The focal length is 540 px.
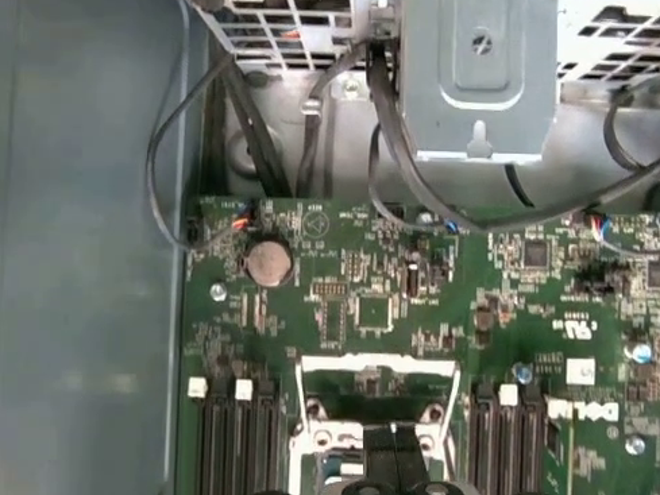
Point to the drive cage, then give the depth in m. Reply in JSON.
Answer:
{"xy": [478, 34], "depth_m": 0.163}

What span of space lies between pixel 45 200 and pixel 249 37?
108 mm

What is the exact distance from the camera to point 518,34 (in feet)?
0.53

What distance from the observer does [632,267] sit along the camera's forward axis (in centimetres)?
24.0

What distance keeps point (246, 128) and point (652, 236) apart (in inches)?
7.79

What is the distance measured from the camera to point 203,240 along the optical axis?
0.25 m

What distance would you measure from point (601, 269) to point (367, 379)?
11.9 cm

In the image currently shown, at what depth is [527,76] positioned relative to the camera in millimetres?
162

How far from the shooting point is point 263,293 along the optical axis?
0.25 metres

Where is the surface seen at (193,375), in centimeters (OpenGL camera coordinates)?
(-6.3, -5.9, -25.4)

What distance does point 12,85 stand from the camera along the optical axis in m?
0.13

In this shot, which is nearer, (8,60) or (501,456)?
(8,60)

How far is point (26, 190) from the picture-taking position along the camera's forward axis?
14.1 centimetres

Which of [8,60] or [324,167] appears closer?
[8,60]

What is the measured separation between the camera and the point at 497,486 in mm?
242

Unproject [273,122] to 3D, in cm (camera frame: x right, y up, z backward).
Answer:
(-2.8, 6.3, -26.9)

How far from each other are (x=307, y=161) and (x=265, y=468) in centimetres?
14.5

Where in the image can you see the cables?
(404, 161)

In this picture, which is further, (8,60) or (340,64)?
(340,64)
